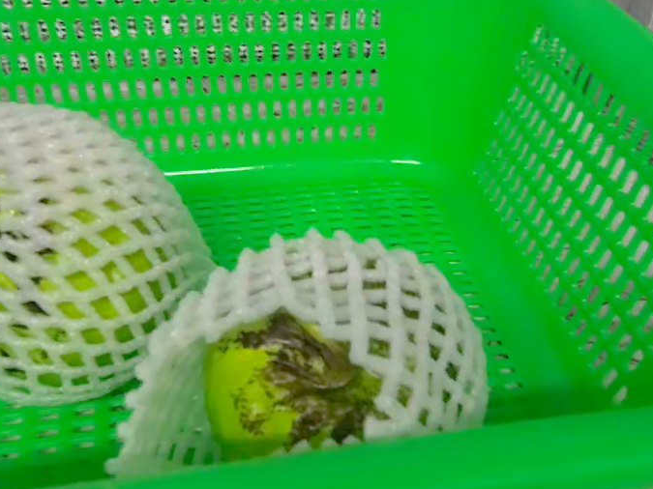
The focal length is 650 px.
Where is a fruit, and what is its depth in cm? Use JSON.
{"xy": [290, 392], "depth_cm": 15.9}
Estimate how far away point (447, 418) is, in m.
0.16
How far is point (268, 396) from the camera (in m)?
0.16
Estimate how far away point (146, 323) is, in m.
0.19
